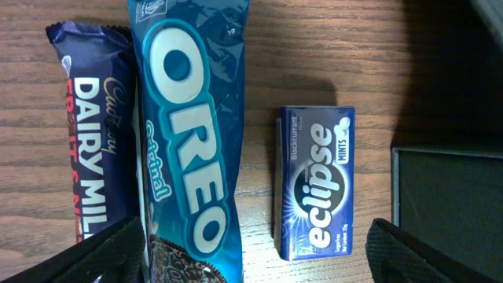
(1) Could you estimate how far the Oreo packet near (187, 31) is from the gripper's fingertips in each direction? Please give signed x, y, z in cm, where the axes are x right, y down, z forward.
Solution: (-2.4, -7.5, 0.1)
